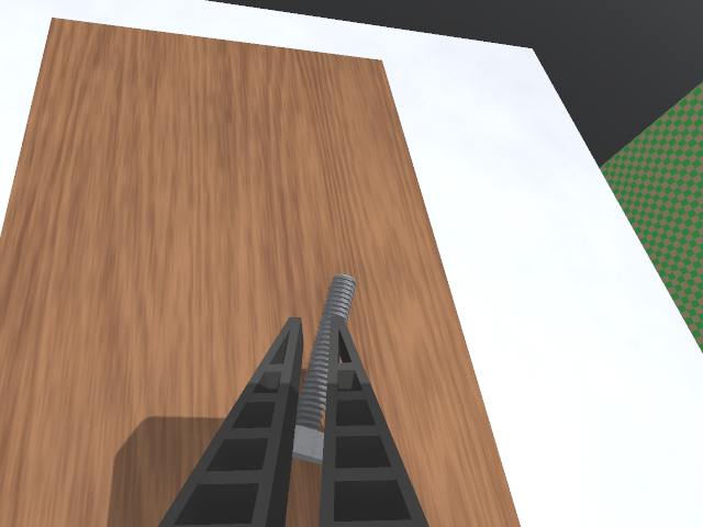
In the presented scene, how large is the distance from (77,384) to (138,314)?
3.4cm

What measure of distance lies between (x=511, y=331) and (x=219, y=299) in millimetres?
154

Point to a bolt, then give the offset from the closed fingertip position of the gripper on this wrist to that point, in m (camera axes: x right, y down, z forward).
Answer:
(317,374), offset (-0.004, 0.026, 0.047)

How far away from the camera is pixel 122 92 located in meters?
0.22

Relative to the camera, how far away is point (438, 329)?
207 millimetres

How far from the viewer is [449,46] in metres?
0.33

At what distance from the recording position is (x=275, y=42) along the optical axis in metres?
0.28

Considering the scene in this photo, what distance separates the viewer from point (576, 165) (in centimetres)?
30.3

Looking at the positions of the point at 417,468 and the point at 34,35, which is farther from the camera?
the point at 34,35

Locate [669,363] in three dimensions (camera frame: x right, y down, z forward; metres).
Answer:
(0.190, 0.060, 0.238)

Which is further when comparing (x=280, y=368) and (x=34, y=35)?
(x=34, y=35)

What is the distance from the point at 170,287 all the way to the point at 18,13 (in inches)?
7.76

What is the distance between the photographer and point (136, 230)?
0.19 m

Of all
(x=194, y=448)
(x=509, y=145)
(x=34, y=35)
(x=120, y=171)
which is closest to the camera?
(x=194, y=448)

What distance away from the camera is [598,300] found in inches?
9.69

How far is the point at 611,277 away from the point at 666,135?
38.6 centimetres

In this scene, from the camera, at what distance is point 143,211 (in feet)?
0.64

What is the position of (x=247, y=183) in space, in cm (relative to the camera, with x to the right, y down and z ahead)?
(-5.7, -4.4, 21.8)
